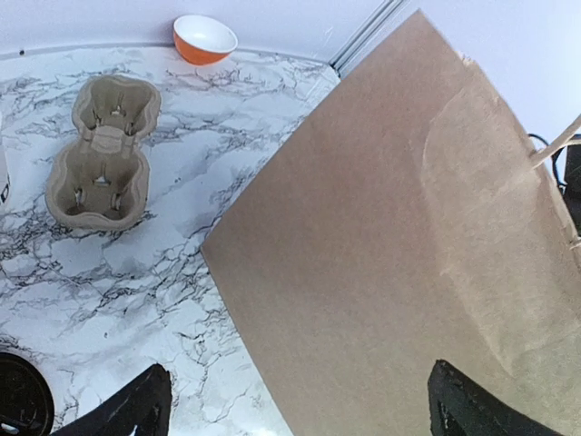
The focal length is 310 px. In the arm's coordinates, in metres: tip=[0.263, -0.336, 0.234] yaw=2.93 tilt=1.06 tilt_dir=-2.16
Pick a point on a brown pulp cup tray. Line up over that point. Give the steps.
Brown pulp cup tray: at (100, 154)
Going straight down, the gripper lands at: (173, 376)
Error right in the picture ≈ -0.123 m
Error up in the picture ≈ 0.202 m
Picture right, in the arm's axes = (cos(yaw), sin(yaw)) = (cos(2.93), sin(2.93)) = (-0.978, 0.210)
Picture up, in the arm's axes = (-sin(yaw), cos(yaw)) = (-0.210, -0.978)
Move = error right · picture right + error up · picture up = -0.123 · (-0.978, 0.210) + 0.202 · (-0.210, -0.978) = (0.078, -0.223) m
Target = tip + move = (0.263, -0.336) + (0.078, -0.223) = (0.341, -0.559) m
Distance to move = √(0.078² + (-0.223)²) = 0.236 m
Lined up to begin with (within 0.02 m)? 0.236 ≥ 0.02, so no
